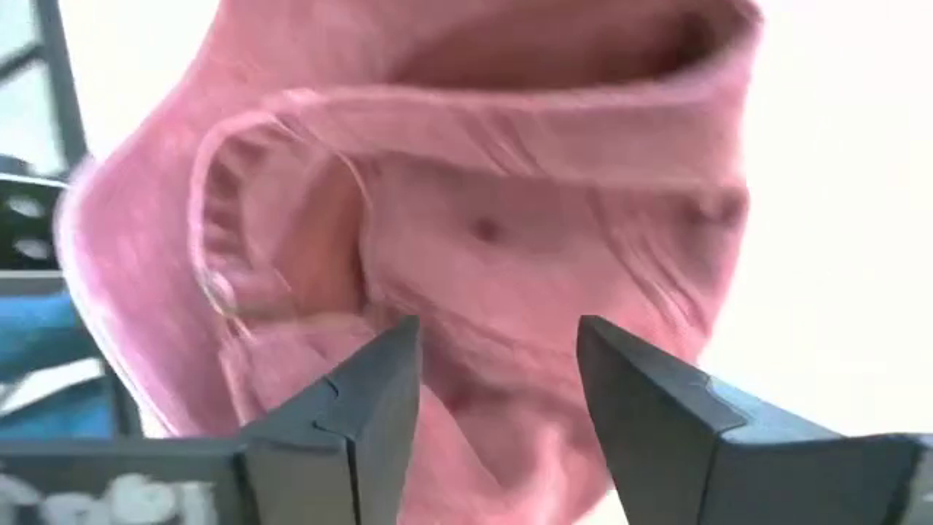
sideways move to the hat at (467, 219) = left by 1.0 cm
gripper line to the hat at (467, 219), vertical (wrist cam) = up by 1.8 cm
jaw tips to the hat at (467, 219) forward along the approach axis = 4.2 cm
